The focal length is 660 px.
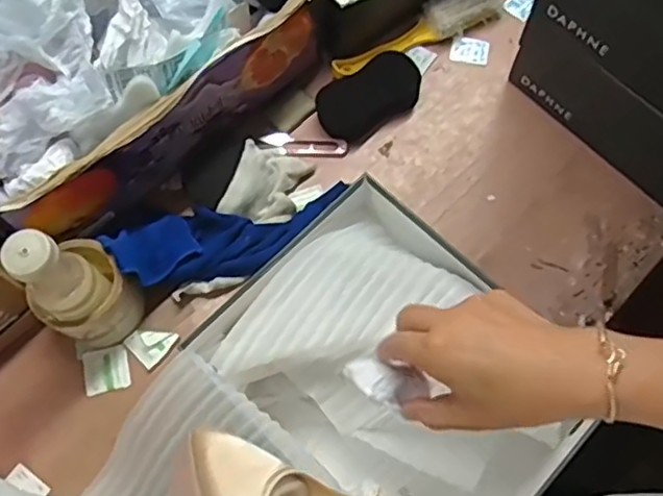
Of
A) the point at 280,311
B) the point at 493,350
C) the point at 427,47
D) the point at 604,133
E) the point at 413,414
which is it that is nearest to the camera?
the point at 493,350

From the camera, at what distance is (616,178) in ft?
2.411

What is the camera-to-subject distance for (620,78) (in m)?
0.634

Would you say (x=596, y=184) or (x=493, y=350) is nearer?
(x=493, y=350)

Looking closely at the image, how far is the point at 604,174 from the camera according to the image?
0.739 meters

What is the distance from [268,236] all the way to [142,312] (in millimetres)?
149

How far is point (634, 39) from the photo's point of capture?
22.85 inches

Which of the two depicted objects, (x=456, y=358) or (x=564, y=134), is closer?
(x=456, y=358)

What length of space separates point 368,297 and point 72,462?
331 millimetres

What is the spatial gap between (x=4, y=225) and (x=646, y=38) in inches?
23.12

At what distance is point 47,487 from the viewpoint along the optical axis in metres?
0.627

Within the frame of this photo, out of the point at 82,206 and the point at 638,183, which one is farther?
the point at 638,183

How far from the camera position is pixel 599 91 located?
67.2cm

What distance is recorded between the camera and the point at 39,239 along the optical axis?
0.518 m

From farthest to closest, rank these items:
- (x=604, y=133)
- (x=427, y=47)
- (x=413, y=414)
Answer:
(x=427, y=47)
(x=604, y=133)
(x=413, y=414)

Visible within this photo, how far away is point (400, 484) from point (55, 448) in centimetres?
33.5

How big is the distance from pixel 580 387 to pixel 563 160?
1.448ft

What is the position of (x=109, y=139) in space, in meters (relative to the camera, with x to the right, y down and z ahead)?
(-0.202, -0.099, 0.598)

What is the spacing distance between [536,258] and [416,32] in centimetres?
30.5

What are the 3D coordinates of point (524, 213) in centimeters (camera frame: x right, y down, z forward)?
(21.2, -3.8, 72.2)

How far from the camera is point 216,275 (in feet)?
2.230

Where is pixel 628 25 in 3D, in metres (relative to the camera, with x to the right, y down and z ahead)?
(0.260, -0.195, 0.576)

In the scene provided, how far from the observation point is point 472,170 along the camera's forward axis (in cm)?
74.3
